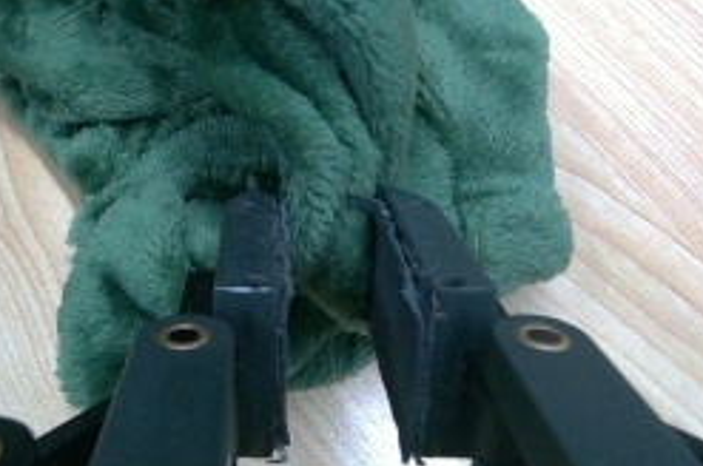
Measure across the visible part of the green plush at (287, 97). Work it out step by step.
Physical span ≈ 11.9 cm
Edges: (63, 170), (534, 18)
Span in the image = √((534 − 63)² + (170 − 18)²) = 495 px
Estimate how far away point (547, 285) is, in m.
0.159
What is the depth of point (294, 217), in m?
0.098
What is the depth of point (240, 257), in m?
0.084
